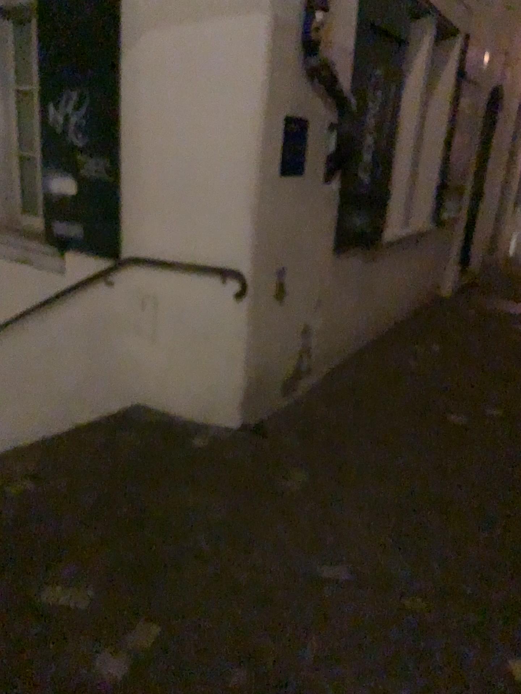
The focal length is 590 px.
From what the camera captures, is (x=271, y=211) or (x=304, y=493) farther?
(x=271, y=211)

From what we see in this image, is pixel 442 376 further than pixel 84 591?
Yes

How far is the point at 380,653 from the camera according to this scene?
1.77m

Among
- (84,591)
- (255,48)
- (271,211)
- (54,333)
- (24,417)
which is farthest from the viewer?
(24,417)

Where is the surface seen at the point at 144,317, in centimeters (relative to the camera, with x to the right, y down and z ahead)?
(-66, -13, 333)

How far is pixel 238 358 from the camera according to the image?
9.92 ft

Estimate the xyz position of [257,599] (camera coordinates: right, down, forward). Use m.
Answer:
(-0.01, 0.87, 1.97)

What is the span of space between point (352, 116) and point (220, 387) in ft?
5.83

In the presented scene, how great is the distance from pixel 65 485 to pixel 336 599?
1321mm

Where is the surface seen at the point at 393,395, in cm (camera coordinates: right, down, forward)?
(88, 37, 384)

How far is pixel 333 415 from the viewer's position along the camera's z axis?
3.47 meters

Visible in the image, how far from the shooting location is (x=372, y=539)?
7.64 ft

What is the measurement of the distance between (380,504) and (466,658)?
0.84 metres

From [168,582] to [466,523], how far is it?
1300 millimetres

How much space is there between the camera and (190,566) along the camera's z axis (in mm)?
2107

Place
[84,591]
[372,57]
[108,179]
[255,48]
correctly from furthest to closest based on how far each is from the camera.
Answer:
[372,57] > [108,179] > [255,48] > [84,591]

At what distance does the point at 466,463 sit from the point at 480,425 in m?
0.56

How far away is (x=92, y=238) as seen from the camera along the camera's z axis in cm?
336

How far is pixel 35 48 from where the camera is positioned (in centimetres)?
336

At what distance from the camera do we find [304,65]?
280 cm

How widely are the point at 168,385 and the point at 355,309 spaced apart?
5.38 ft

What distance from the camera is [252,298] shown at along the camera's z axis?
297 cm
